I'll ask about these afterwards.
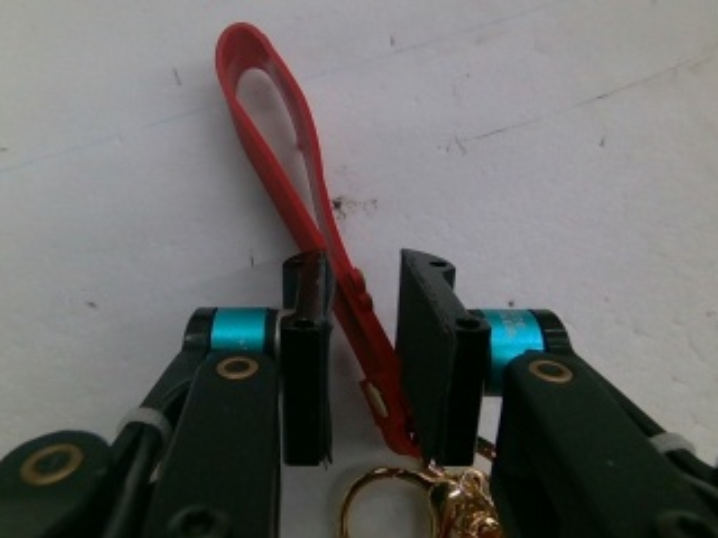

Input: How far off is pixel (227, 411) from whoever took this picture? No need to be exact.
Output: 6cm
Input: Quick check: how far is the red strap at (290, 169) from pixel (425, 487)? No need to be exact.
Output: 8cm
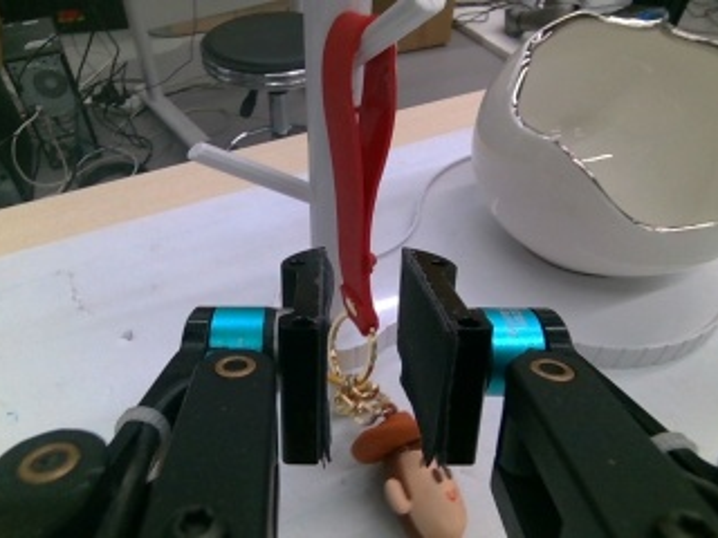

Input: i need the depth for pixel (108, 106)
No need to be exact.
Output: 164cm
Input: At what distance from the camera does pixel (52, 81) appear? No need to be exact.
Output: 128cm
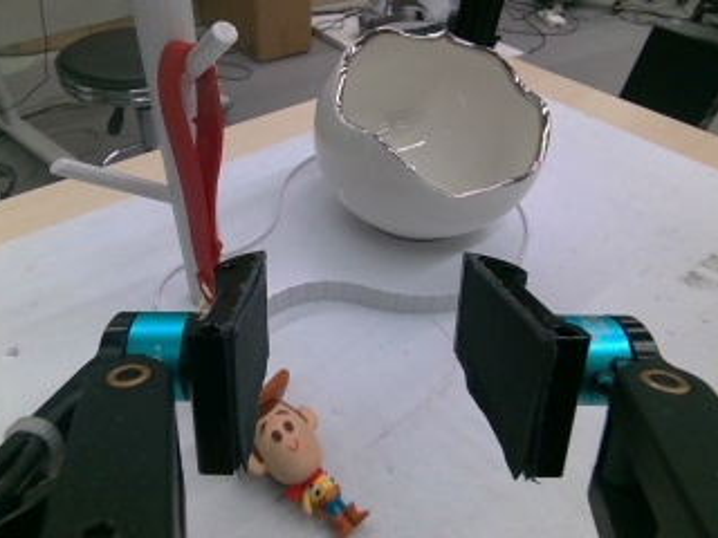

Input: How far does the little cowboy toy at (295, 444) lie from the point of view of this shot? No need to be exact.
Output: 20cm
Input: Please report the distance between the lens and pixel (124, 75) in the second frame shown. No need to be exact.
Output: 173cm
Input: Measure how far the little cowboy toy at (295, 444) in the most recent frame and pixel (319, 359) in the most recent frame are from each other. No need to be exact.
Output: 6cm
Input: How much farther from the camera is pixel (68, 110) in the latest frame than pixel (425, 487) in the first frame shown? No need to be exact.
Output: 154cm
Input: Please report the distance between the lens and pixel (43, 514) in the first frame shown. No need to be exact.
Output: 5cm
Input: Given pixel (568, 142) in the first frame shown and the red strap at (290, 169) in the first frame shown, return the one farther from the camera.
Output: pixel (568, 142) in the first frame shown
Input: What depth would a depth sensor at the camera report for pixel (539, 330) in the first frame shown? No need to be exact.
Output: 8cm
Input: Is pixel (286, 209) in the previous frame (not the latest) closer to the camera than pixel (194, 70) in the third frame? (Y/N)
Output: N
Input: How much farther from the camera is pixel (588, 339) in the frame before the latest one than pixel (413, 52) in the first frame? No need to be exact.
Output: 8cm
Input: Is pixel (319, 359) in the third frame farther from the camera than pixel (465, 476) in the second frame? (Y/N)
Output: Y
